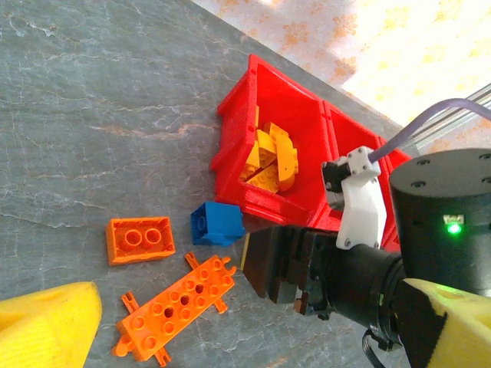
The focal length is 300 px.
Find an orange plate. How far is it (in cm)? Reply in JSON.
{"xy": [177, 307], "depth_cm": 23.3}
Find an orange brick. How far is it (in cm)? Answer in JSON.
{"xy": [140, 240], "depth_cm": 23.6}
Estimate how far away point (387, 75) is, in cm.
67.5
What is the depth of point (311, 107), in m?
0.40
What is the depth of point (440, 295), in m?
0.08
